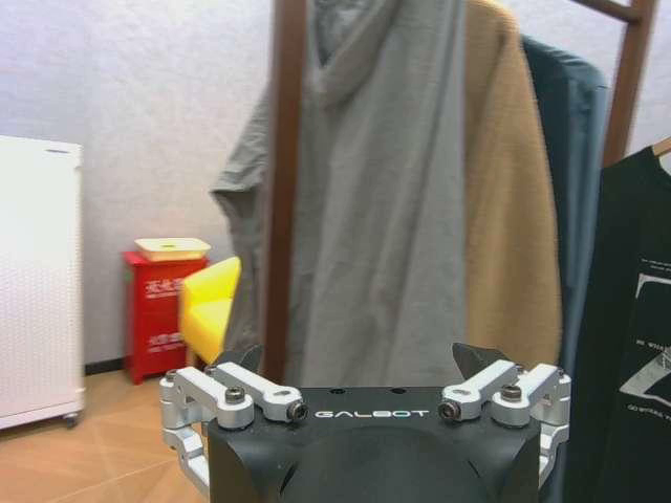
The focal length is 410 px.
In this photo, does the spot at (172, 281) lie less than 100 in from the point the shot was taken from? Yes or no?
yes
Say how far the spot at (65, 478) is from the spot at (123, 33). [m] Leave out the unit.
1.747
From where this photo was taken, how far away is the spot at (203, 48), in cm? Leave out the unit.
200.8
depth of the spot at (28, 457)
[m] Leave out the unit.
1.333
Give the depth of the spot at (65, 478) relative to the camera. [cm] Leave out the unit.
125.4
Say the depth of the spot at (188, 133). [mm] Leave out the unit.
2045
